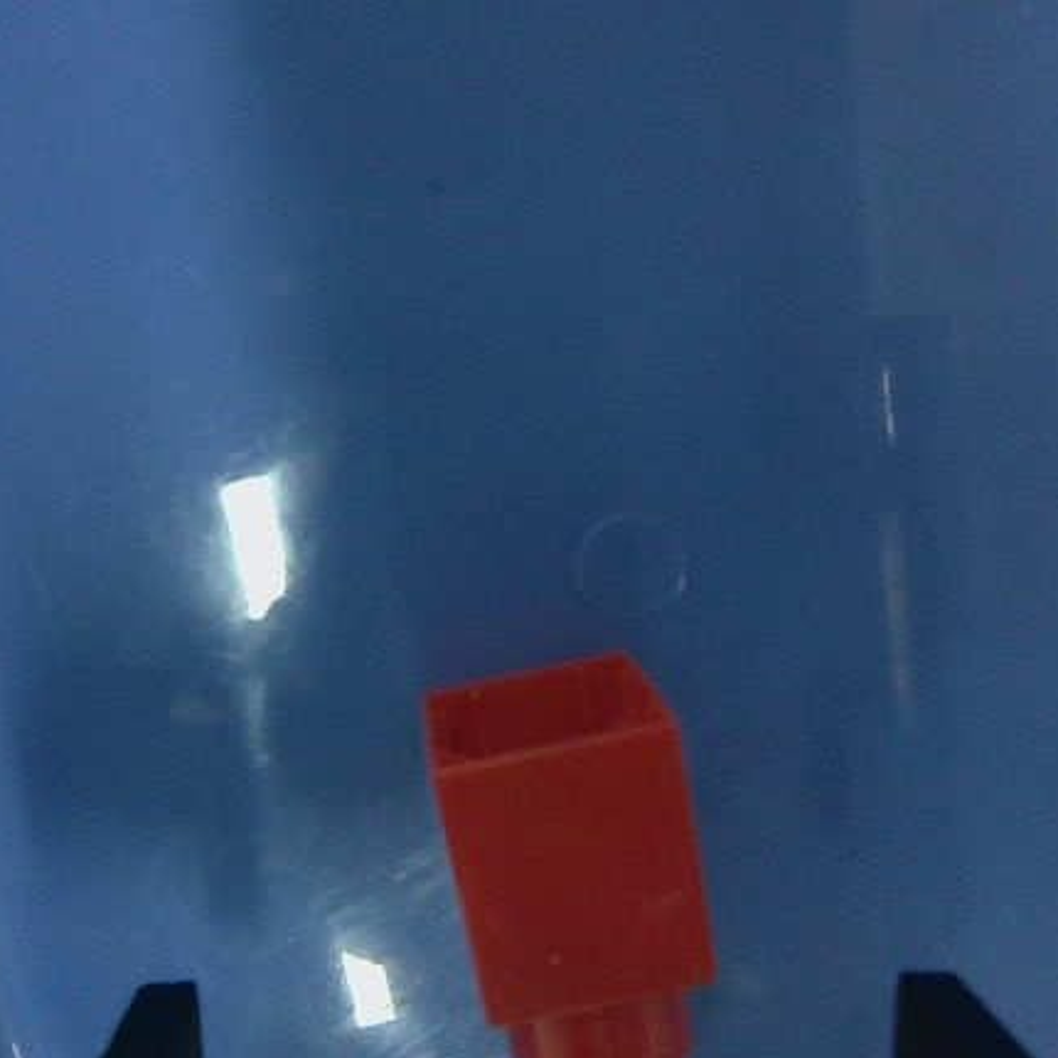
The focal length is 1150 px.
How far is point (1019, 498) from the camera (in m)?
0.180
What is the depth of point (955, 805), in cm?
19.3
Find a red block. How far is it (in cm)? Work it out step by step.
Pixel: (569, 889)
Edge pixels: (461, 909), (702, 861)
Span in the image = √((702 - 461)² + (909 - 861)²) = 246 px
Real span ≈ 3.2 cm
Depth = focal length × real span / span in the image = 1150 × 3.2 / 246 = 15.0 cm
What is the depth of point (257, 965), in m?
0.197
